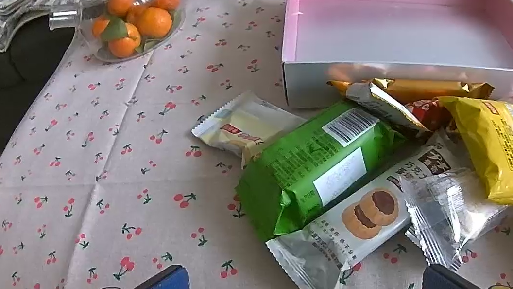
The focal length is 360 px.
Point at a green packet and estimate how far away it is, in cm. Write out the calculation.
Position in the image: (315, 163)
Endpoints: (249, 216), (372, 114)
Apparent size = sqrt((372 - 249)^2 + (216 - 114)^2) = 160 px
Actual size ≈ 10.1 cm
Distance from the camera = focal length * actual size / apparent size = 360 * 10.1 / 160 = 22.7 cm
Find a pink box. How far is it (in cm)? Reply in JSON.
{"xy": [352, 25], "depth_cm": 36.6}
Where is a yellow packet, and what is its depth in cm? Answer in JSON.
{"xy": [509, 165], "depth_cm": 17.9}
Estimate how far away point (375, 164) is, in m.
0.232
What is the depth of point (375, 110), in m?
0.221
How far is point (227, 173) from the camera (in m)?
0.264
